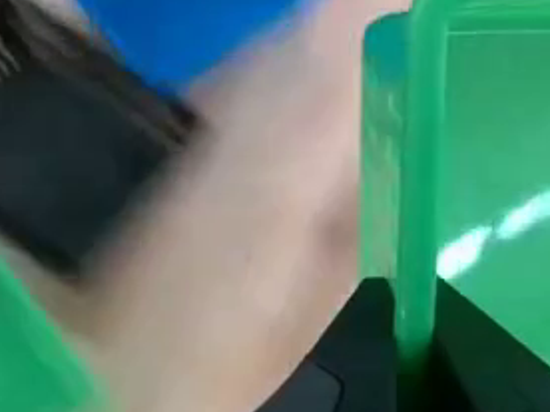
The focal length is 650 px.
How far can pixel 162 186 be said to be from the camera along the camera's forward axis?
0.40 metres

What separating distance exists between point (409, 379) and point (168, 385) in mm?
308

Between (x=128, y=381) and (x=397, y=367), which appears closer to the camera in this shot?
(x=397, y=367)

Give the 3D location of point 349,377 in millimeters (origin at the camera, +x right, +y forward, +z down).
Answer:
(8, 68, 18)

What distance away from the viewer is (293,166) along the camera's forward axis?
420 mm

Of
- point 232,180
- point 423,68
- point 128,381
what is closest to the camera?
point 423,68

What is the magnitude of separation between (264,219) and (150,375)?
0.371ft

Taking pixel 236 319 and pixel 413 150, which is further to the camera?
pixel 236 319

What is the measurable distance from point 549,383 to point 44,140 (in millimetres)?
370

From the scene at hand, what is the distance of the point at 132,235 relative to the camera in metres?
0.39

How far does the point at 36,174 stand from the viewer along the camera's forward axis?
0.39m

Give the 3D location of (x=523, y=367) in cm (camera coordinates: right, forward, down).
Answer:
(2.8, 7.0, 1.8)

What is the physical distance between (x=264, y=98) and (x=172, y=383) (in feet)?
0.62

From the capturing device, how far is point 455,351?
75mm

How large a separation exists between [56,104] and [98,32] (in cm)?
5.6

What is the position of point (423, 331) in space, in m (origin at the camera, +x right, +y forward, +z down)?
(0.019, 0.079, 0.016)

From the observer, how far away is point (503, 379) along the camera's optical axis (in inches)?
2.63

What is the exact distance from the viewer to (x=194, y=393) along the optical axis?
14.51 inches

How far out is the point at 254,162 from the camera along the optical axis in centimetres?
41.5

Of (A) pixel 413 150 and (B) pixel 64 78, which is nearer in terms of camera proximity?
(A) pixel 413 150

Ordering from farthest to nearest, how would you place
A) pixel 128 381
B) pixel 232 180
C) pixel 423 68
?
pixel 232 180 → pixel 128 381 → pixel 423 68

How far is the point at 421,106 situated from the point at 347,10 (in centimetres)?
41.2

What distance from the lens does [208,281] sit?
38.8 centimetres
